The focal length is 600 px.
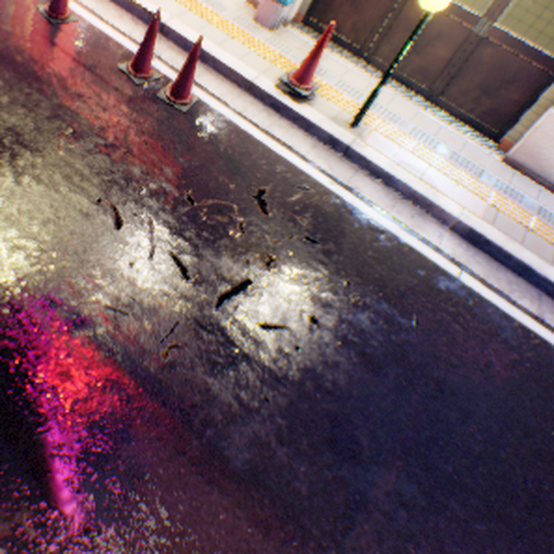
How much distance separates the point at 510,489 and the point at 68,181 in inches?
170

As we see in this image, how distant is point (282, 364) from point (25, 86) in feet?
12.3

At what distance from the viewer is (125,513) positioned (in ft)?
12.6

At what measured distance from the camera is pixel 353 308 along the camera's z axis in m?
5.75

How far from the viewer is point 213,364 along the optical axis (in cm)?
474

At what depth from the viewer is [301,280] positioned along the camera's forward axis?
18.6 ft

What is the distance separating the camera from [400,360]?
5620 millimetres

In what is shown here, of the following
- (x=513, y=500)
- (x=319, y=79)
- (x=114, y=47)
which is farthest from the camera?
(x=319, y=79)

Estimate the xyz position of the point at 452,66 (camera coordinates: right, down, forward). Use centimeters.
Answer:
(217, -272, 787)

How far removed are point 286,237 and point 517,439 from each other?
2.48 metres

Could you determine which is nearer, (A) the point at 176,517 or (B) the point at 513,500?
(A) the point at 176,517

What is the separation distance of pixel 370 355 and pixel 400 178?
236 centimetres

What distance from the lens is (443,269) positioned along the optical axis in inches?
262

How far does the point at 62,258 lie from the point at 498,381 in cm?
398

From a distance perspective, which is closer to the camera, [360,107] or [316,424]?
[316,424]

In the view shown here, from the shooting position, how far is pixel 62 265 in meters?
4.62

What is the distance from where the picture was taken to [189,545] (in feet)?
12.9

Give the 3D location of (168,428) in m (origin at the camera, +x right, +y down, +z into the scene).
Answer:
(-0.78, 1.02, 4.28)

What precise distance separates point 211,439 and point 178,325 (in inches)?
35.3

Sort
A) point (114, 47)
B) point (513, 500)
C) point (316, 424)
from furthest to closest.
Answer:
point (114, 47) > point (513, 500) > point (316, 424)

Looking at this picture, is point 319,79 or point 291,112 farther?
point 319,79

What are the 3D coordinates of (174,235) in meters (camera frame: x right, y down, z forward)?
(-0.94, -0.38, 5.32)

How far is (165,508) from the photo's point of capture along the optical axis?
3.98m
